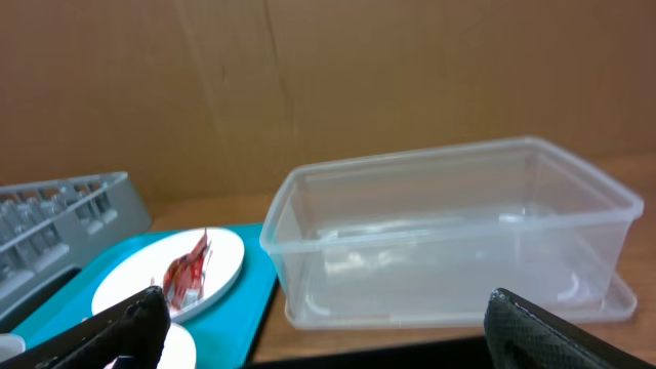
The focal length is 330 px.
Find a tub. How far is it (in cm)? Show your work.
Location: (450, 236)
Edge pixels: (261, 241), (629, 226)
Apparent span = sqrt((629 - 261)^2 + (241 - 226)^2) = 368 px
Actual span ≈ 29.4 cm
Distance from the camera = focal length * actual span / apparent span = 330 * 29.4 / 368 = 26.4 cm
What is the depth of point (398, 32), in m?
0.516
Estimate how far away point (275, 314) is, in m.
0.358
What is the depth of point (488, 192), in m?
0.434
